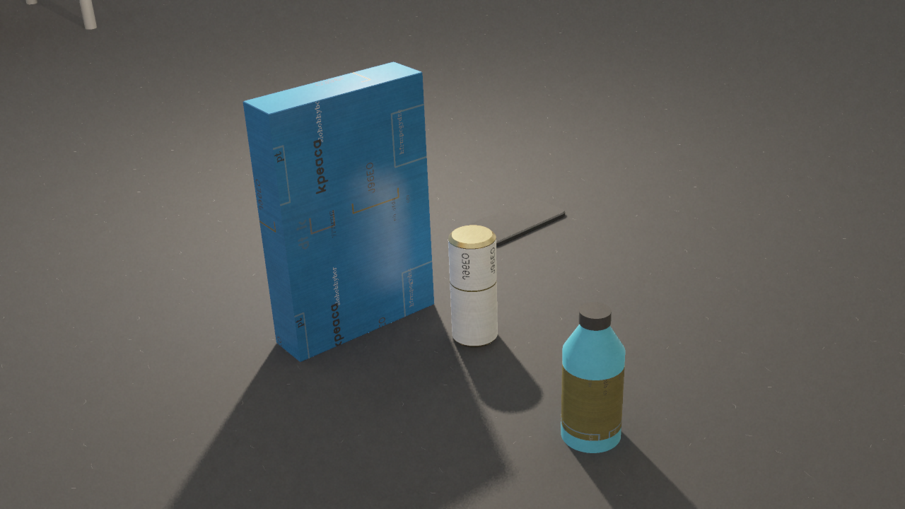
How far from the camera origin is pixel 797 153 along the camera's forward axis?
5.318 feet

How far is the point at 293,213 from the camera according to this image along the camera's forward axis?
3.479 ft

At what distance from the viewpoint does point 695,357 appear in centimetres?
111.9

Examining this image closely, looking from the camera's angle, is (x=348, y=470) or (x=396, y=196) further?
(x=396, y=196)

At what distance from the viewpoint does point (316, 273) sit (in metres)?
1.108

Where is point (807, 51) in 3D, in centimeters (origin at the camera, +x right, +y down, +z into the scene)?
(74.2, -42.5, 210.3)

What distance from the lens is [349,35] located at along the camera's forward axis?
2.335m

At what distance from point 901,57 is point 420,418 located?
4.890ft

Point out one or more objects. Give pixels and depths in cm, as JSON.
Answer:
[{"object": "box", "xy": [343, 205], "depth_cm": 109.8}, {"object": "bottle", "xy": [592, 382], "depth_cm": 94.1}]

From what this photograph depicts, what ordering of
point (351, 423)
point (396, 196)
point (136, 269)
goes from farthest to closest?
point (136, 269), point (396, 196), point (351, 423)

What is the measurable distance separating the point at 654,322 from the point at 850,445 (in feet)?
0.909

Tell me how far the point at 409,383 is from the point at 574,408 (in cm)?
21.0

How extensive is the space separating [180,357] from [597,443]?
0.492 meters

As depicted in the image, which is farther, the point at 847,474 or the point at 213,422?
the point at 213,422

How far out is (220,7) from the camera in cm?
261.9

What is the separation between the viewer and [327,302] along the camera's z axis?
1132 millimetres

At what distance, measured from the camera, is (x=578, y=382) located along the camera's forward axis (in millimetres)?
947

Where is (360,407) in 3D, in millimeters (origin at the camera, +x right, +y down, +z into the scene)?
(-96, 161, 1059)
